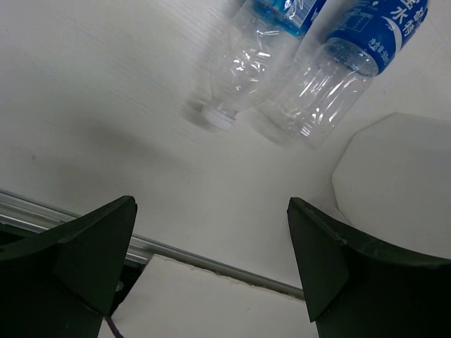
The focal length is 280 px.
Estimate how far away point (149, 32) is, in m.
0.246
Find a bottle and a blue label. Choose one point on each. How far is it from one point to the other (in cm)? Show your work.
Bottle: at (263, 35), depth ≈ 26.1 cm
Blue label: at (379, 26), depth ≈ 23.3 cm
Difference in the image plane ≈ 9.5 cm
Depth difference = 26.1 − 23.3 = 2.8 cm
Straight-line distance = √(difference in the image plane² + depth difference²) = √(9.5² + 2.8²) = 9.9 cm
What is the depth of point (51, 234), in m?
0.090
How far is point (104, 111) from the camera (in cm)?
26.7
